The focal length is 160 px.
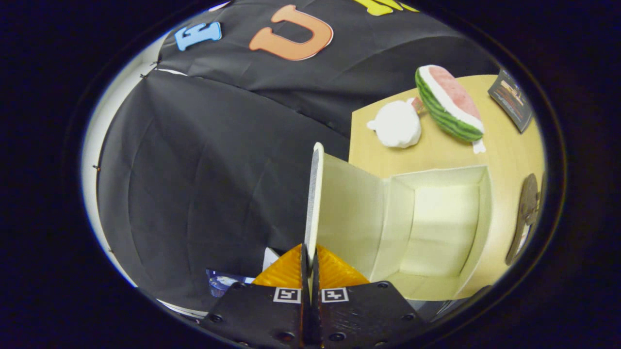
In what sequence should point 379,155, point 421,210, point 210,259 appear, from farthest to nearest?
point 210,259 → point 379,155 → point 421,210

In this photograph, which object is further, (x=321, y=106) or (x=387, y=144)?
(x=321, y=106)

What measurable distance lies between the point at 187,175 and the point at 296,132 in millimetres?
677

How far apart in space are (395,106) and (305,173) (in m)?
0.67

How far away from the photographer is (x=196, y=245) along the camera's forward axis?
636 mm

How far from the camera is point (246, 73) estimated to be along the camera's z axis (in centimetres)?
55.7

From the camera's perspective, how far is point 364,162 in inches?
21.96

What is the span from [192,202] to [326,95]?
966 millimetres

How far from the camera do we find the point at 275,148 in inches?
32.87

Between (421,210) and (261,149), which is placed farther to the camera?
(261,149)

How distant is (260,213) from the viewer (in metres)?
0.85

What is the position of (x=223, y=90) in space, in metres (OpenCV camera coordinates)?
(-0.505, -0.548, 0.617)

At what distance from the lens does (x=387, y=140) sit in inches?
16.16

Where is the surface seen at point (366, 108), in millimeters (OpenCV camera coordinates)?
(246, -379, 651)

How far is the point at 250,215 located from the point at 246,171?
0.30 m

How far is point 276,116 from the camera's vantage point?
80.1 cm

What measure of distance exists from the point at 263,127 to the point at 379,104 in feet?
2.00

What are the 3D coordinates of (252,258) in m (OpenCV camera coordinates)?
(-0.417, 0.618, 0.840)

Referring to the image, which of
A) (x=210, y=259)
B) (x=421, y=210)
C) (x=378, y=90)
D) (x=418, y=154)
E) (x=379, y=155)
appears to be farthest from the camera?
(x=210, y=259)

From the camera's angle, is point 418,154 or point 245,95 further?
point 245,95

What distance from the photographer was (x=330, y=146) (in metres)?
0.98

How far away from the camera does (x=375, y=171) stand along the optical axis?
0.51 metres

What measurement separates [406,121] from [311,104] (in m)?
0.60
